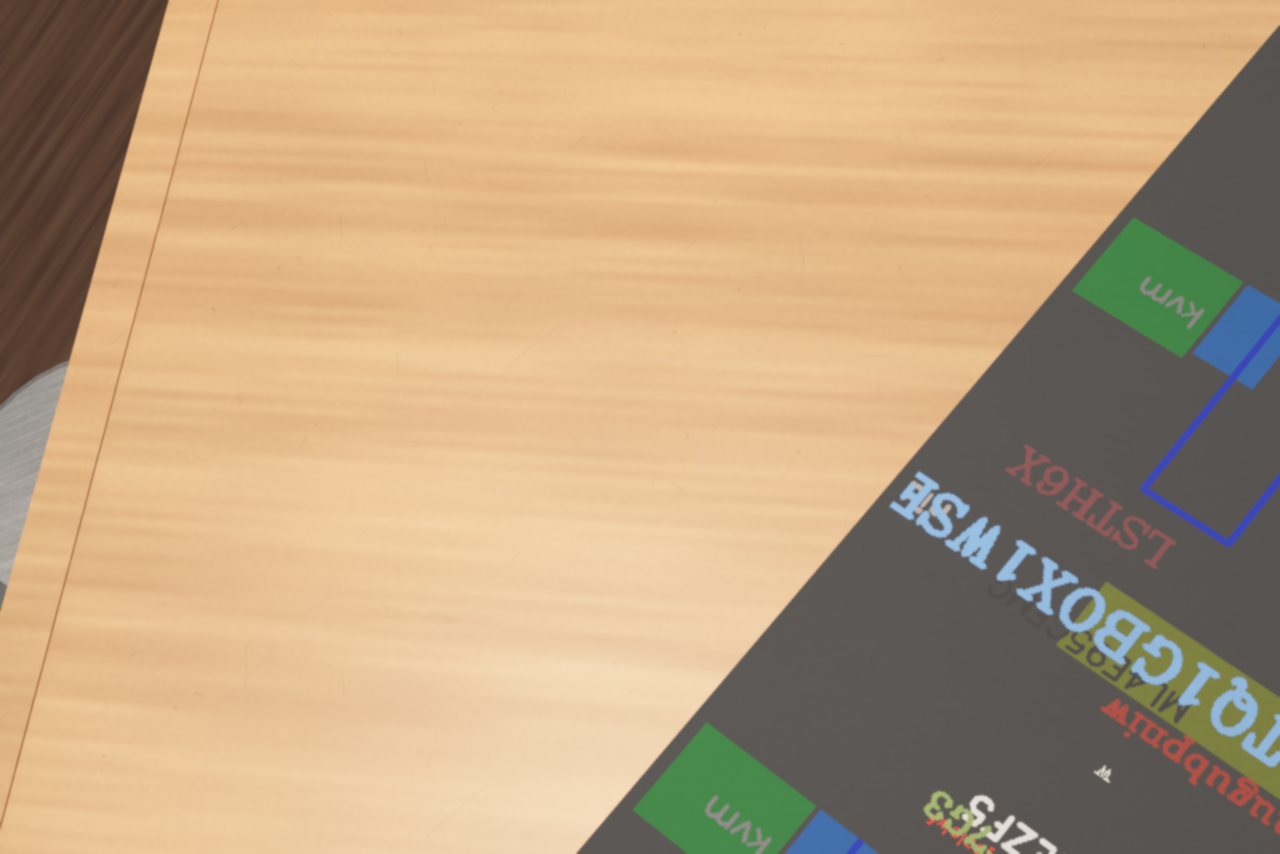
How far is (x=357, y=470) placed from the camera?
0.867ft

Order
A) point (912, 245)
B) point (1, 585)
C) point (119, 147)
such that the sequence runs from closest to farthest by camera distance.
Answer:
1. point (912, 245)
2. point (1, 585)
3. point (119, 147)

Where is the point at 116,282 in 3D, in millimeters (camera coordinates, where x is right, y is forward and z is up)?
(-68, 281, 19)

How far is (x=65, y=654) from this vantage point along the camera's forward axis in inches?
10.15

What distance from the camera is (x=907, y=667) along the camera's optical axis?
0.231 metres

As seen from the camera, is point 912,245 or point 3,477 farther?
point 3,477

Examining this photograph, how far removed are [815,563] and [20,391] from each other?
0.267 meters

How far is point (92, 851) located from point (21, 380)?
0.390m

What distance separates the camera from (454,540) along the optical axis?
0.847ft

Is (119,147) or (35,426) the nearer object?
(35,426)

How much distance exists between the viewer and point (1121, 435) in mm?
240

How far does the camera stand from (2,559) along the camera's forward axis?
44.8 centimetres

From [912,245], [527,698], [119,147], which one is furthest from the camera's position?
[119,147]

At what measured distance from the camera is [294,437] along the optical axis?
267 millimetres

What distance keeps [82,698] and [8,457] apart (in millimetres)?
217

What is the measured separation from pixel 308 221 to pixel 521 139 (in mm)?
30

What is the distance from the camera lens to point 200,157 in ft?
0.947

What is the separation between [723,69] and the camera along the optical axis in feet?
0.934

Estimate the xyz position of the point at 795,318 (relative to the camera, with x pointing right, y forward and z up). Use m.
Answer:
(0.019, 0.266, 0.013)

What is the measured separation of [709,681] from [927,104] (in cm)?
8.3

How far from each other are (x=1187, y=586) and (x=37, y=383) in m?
0.303

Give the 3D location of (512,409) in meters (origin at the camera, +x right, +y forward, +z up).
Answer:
(-0.016, 0.265, 0.002)
